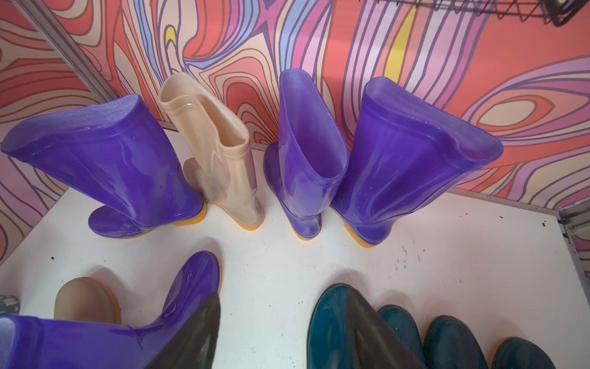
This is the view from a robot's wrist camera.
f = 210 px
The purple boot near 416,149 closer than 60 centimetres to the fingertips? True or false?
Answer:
true
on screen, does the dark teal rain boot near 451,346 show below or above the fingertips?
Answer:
below
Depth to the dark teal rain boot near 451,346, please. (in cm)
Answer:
30.3 centimetres
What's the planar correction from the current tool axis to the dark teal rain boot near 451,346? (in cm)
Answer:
right: 24.5 centimetres, down: 24.6 centimetres
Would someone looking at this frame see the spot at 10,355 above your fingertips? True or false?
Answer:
false
